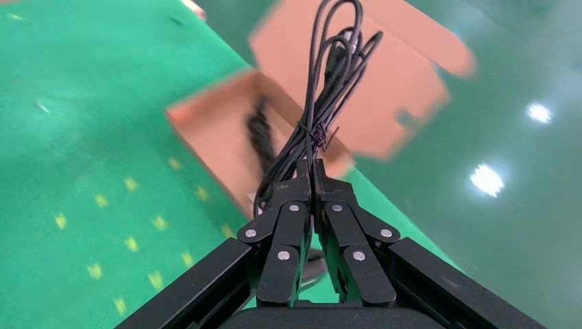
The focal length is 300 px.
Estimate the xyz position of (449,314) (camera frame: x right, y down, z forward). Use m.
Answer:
(0.041, 0.039, 0.079)

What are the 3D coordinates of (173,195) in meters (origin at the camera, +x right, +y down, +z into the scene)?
(-0.169, 0.039, 0.422)

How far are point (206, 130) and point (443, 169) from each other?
44.8 centimetres

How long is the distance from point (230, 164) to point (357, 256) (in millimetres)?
384

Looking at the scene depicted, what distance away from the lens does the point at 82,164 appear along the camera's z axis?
41.5cm

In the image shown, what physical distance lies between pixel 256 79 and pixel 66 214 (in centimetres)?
33.5

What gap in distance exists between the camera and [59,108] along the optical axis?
450 mm

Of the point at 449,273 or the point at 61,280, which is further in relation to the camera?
the point at 61,280

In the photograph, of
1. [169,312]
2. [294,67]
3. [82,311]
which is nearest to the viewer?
[169,312]

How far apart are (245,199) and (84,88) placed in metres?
0.323

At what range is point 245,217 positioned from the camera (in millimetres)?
427

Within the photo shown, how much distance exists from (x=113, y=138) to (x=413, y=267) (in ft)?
1.566

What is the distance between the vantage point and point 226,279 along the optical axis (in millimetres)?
86

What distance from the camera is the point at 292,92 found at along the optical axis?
18.11 inches

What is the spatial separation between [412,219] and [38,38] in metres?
0.709

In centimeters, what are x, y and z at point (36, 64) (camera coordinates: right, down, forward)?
(-41.6, -16.7, 48.1)

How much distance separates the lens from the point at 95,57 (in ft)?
1.704

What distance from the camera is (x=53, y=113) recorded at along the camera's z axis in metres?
0.444

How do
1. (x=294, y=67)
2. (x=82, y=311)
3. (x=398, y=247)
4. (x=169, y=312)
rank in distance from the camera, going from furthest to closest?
1. (x=294, y=67)
2. (x=82, y=311)
3. (x=398, y=247)
4. (x=169, y=312)

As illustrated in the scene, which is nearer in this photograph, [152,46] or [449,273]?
[449,273]

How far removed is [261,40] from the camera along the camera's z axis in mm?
489

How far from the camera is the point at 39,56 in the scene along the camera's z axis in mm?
491

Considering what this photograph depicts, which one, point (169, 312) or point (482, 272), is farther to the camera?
point (482, 272)
